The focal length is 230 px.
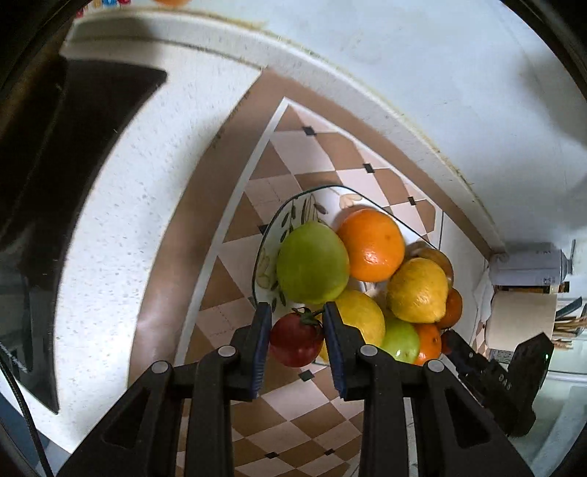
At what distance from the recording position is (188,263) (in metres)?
0.168

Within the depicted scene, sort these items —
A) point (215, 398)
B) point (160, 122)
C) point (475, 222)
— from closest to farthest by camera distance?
1. point (215, 398)
2. point (160, 122)
3. point (475, 222)

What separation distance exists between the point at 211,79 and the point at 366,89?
17.4cm

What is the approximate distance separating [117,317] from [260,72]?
291 mm

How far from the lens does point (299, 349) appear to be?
107 mm

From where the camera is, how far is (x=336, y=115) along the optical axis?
234 mm

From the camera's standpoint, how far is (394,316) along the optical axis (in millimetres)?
184

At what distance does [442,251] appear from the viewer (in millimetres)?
301

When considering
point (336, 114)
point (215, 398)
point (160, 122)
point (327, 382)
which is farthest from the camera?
point (336, 114)

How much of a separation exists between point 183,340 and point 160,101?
0.228 metres

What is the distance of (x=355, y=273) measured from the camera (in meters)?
0.179

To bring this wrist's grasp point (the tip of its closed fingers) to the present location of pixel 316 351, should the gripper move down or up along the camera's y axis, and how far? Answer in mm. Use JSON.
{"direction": "down", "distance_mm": 20}

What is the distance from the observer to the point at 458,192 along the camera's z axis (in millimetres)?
295

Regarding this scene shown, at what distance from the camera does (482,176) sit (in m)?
0.246

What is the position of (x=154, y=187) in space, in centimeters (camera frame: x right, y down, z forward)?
(-11.9, -5.3, 15.9)

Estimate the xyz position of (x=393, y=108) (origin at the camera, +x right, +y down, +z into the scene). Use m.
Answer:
(0.121, -0.173, 0.217)

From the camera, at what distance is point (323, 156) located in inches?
8.79

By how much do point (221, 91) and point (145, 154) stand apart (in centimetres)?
10.2

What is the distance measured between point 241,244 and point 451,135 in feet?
0.948

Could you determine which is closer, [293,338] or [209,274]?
[293,338]

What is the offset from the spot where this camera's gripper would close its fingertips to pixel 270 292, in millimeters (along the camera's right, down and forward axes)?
(-19, -1, 43)

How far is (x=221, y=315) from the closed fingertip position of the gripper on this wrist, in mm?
79

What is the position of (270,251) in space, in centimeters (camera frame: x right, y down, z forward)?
(-1.9, 0.1, 17.0)

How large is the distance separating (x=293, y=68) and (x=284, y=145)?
0.104 metres

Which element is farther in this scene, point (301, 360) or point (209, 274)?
point (209, 274)

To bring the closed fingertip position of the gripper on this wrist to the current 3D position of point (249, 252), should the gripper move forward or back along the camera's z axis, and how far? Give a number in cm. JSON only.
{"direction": "forward", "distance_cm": 5.8}

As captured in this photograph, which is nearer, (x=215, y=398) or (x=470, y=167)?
(x=215, y=398)
